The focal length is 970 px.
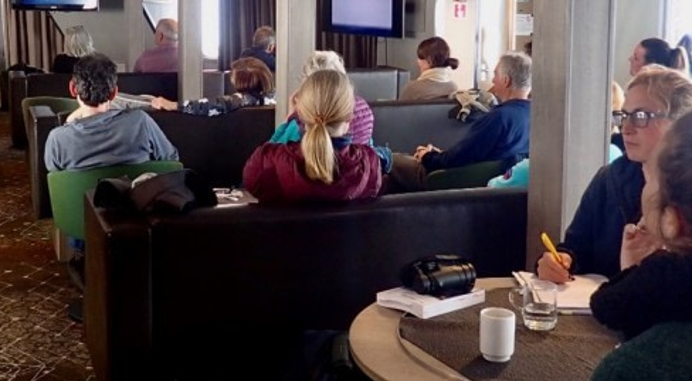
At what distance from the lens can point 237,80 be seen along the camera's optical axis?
654cm

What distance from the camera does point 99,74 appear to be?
4761 mm

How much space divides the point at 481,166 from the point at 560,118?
1575 mm

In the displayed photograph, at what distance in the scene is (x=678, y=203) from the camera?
50.9 inches

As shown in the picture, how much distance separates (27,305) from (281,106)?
79.4 inches

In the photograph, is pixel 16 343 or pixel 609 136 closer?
pixel 609 136

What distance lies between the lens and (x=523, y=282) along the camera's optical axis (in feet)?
8.44

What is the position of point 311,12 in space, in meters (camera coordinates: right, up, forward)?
(-0.22, 1.12, 6.02)

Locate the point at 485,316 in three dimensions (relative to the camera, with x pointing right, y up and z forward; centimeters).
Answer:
(30, -28, 215)

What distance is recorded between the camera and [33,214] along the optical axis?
271 inches

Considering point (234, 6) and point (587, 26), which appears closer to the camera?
point (587, 26)

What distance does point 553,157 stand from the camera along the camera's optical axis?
3.36m

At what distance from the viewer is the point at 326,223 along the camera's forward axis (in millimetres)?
3238

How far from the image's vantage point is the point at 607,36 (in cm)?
332

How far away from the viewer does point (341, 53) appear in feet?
47.5

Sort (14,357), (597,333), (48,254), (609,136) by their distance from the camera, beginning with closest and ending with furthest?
1. (597,333)
2. (609,136)
3. (14,357)
4. (48,254)

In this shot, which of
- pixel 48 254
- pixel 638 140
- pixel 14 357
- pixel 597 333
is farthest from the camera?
pixel 48 254

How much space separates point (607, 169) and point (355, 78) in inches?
258

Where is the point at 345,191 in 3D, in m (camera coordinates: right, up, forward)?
(0.00, 0.00, 3.32)

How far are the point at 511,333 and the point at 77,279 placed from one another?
336cm

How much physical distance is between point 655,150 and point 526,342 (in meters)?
0.98

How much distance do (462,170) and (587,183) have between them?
1.55 metres

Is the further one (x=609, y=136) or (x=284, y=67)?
(x=284, y=67)
